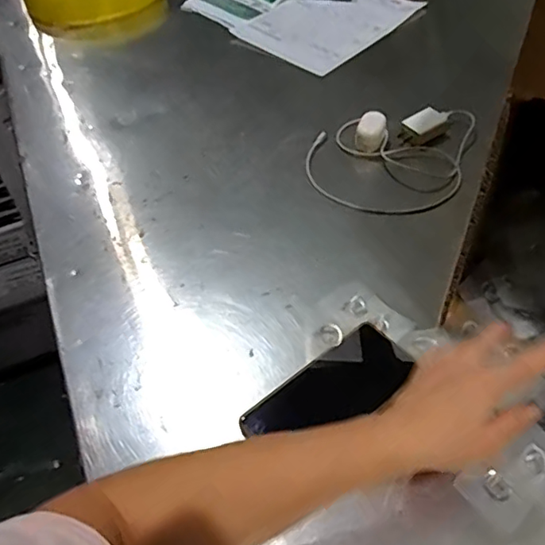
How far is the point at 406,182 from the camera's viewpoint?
2.323ft

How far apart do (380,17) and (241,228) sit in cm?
56.5

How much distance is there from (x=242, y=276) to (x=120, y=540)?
0.341m

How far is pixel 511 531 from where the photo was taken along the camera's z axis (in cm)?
44.1

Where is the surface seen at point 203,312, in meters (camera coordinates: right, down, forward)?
(-0.072, 0.042, 0.593)

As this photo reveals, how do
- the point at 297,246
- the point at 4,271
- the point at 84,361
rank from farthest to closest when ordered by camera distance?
the point at 4,271 → the point at 297,246 → the point at 84,361

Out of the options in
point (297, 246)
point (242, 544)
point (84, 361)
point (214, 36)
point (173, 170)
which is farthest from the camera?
point (214, 36)

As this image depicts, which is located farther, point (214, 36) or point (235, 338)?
point (214, 36)

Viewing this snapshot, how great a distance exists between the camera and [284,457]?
1.176ft

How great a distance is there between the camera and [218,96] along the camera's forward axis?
84.3cm

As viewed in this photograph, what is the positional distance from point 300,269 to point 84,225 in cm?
27.2

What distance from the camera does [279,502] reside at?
34.9 centimetres

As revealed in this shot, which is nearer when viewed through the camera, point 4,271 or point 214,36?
point 214,36

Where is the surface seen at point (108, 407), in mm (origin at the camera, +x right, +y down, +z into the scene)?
(-154, 126, 528)

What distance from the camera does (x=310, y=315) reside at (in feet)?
1.885

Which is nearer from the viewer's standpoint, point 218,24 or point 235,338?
point 235,338

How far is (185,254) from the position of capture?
645mm

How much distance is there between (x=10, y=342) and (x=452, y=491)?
1.184 meters

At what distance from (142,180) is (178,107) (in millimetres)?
162

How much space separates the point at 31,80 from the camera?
3.038 ft

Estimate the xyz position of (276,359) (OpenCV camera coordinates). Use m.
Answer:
(0.004, 0.084, 0.546)

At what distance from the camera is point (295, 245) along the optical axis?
0.642 metres

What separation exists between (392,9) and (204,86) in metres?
0.398
